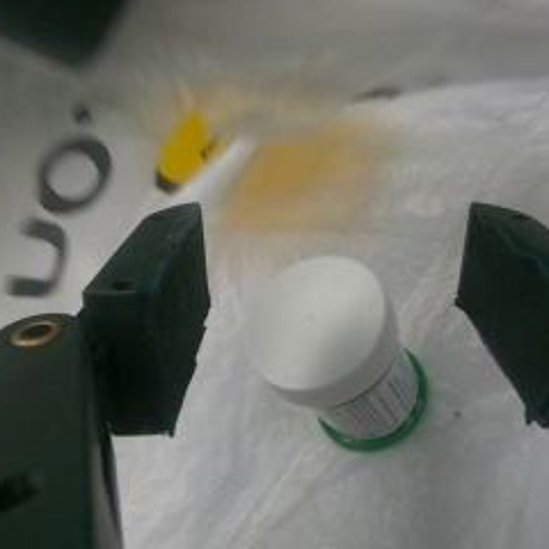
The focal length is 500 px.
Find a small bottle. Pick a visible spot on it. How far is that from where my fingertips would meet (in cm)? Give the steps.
Where the fingertips would meet: at (331, 253), depth ≈ 10.8 cm
Small bottle: at (330, 357), depth ≈ 12.1 cm
Forward = object depth − fingertip depth = 12.1 − 10.8 = 1.3 cm
Right of the fingertips ≈ 0.0 cm
Down from the fingertips ≈ 2.5 cm
Straight-line distance = √(forward² + right² + down²) = √(1.3² + 0.0² + 2.5²) = 2.8 cm
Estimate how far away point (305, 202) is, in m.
0.234
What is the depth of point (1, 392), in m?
0.064
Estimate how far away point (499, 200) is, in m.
0.194
